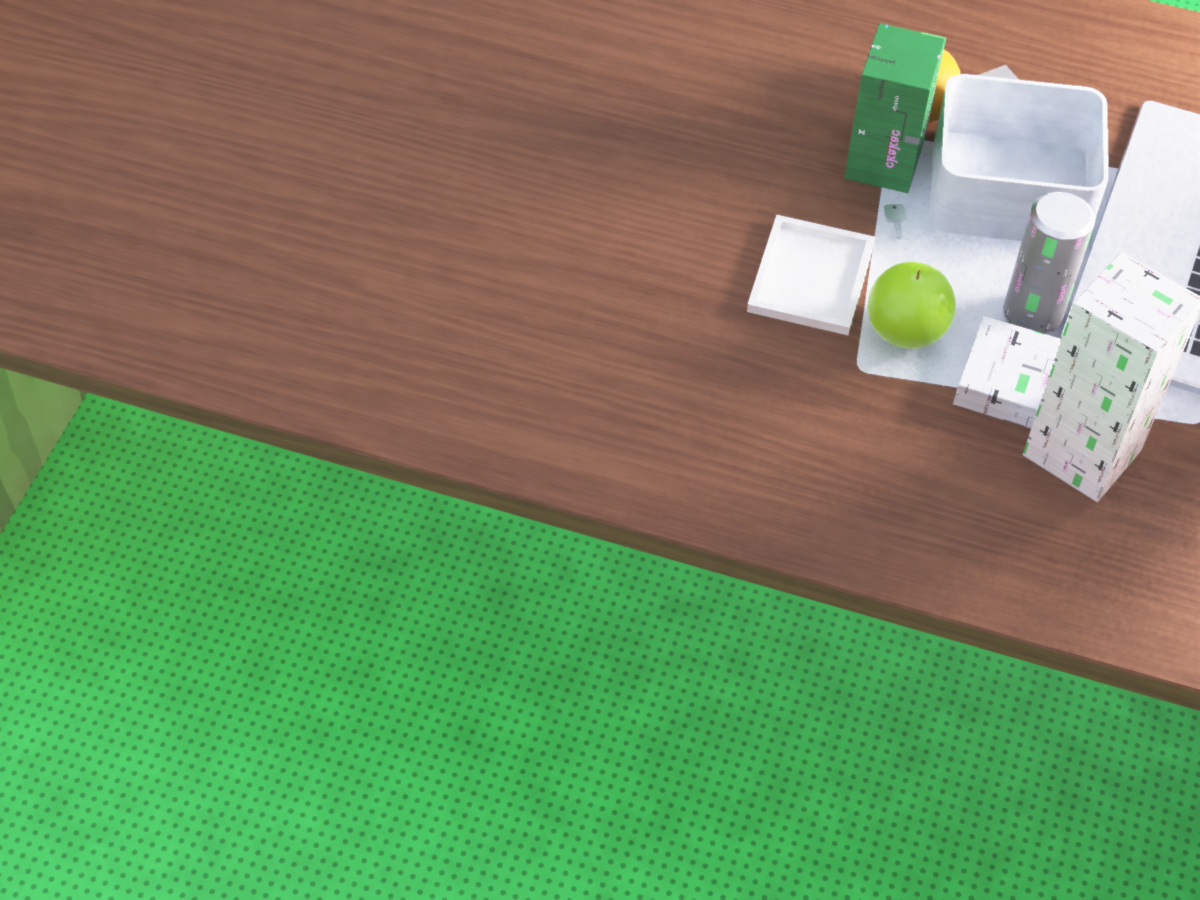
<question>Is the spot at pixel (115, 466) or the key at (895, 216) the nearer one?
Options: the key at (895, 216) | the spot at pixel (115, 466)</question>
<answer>the key at (895, 216)</answer>
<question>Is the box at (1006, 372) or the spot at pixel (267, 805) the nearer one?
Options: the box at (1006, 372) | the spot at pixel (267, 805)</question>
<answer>the box at (1006, 372)</answer>
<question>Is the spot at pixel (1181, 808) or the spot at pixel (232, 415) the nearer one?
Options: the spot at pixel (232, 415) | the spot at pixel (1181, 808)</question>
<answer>the spot at pixel (232, 415)</answer>
